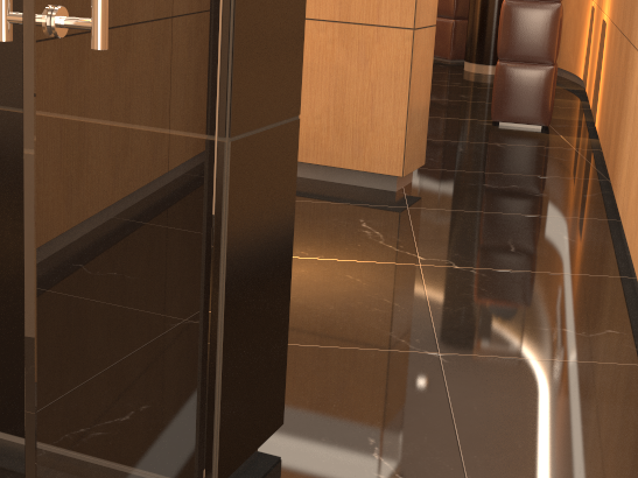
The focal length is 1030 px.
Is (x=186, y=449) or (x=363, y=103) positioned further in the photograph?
(x=363, y=103)

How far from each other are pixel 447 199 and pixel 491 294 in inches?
61.5

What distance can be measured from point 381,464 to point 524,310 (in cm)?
143

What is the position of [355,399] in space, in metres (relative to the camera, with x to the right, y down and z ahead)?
(0.11, 0.50, 3.26)

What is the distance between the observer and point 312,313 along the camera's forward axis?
3959mm

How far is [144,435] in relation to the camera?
2.12 metres

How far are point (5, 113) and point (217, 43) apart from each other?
0.64 meters

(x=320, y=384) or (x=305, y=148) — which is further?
(x=305, y=148)

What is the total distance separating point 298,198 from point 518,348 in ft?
7.04

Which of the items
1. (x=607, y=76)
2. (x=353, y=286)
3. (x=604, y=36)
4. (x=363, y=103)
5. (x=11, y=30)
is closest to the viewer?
(x=11, y=30)

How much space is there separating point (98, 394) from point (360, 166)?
13.6ft

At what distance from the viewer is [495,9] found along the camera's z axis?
36.8 feet

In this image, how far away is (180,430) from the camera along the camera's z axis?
235 cm

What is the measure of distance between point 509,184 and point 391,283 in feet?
7.00

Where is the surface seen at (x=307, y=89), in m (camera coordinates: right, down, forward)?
(-0.07, -0.86, 5.89)

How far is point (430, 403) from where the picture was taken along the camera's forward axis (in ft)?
10.7

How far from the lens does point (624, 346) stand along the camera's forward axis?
3795 mm

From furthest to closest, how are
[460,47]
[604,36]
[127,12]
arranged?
[460,47], [604,36], [127,12]

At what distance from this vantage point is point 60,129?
1.57m

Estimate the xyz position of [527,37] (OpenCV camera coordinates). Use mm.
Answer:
(1632, -1571, 7950)

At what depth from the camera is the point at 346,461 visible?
2881 millimetres

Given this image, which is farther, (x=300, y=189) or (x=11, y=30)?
(x=300, y=189)

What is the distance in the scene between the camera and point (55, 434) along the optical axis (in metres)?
1.70
